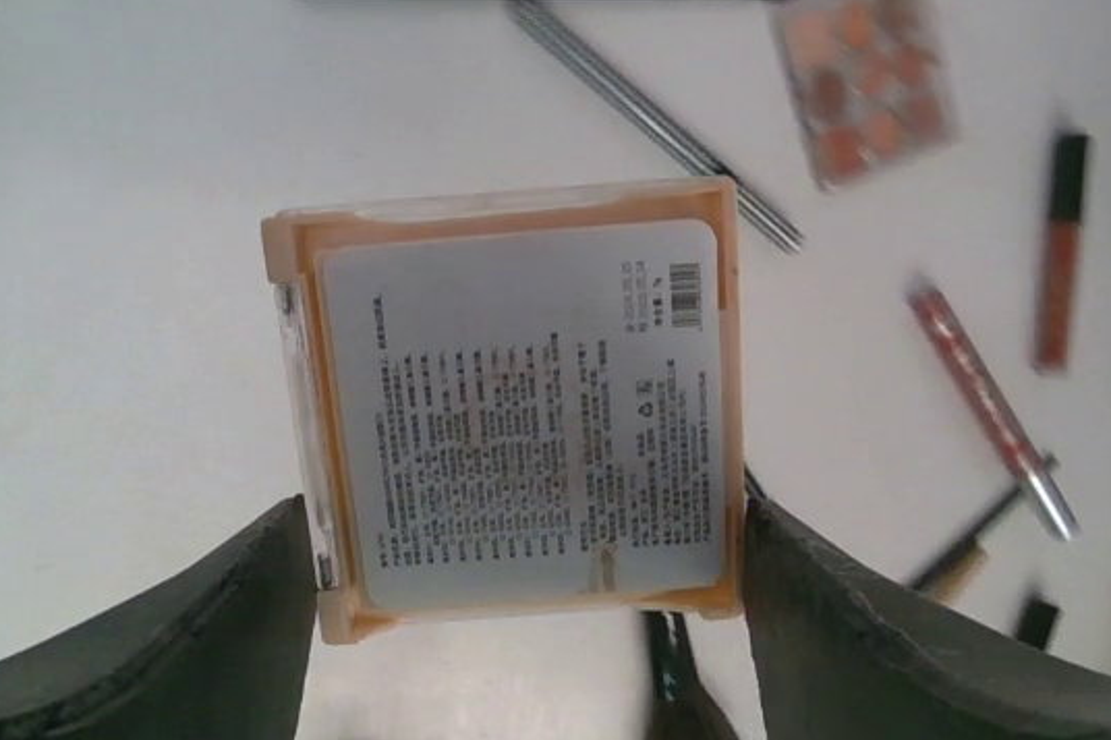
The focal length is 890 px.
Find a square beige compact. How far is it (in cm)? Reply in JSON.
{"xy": [519, 419], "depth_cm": 12.6}
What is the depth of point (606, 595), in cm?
13.5
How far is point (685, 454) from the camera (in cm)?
13.0
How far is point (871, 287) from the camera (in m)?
0.352
